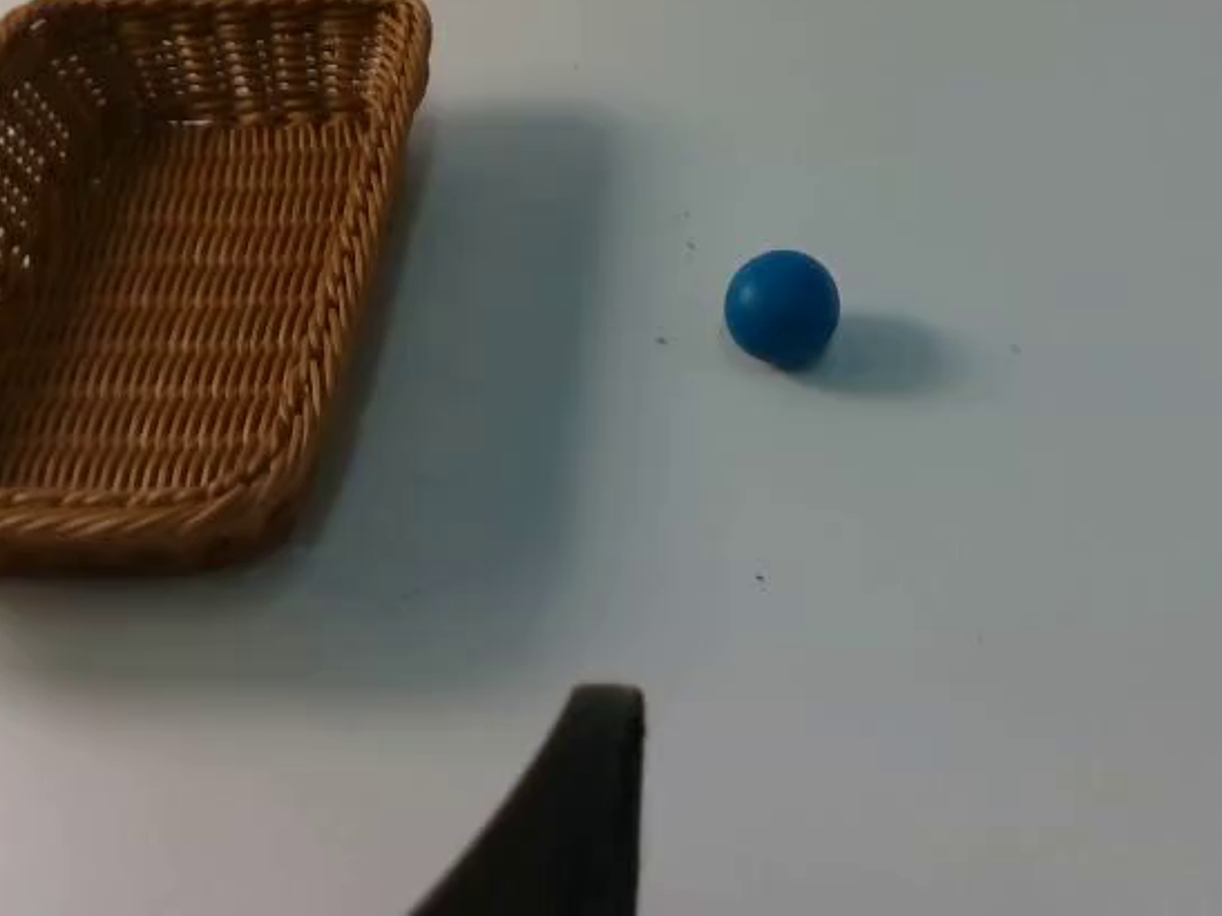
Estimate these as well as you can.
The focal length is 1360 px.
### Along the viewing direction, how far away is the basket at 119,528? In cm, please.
The camera is 44.7 centimeters from the basket at 119,528.

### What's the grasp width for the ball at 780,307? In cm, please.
About 4.4 centimeters across.

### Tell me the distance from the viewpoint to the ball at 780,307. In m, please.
That's 0.505 meters.

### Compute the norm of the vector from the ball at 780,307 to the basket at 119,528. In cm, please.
Roughly 24.0 centimeters.

